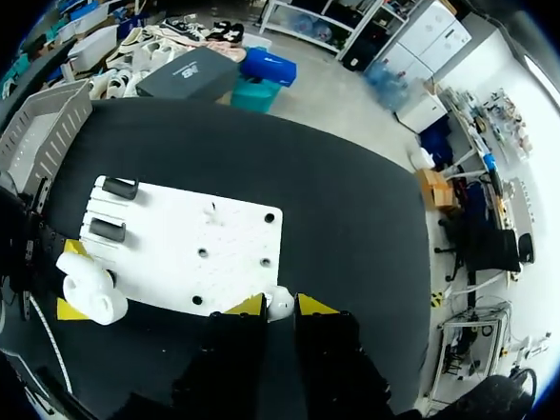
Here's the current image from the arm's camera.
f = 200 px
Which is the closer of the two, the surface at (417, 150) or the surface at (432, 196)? surface at (432, 196)
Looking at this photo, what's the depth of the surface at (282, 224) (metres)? 0.29
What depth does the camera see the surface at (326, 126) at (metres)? 1.54
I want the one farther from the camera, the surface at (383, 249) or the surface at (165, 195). surface at (383, 249)
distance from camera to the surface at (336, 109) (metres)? 1.69
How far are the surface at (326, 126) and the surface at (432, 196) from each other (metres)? 1.18
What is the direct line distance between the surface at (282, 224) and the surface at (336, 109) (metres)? 1.80
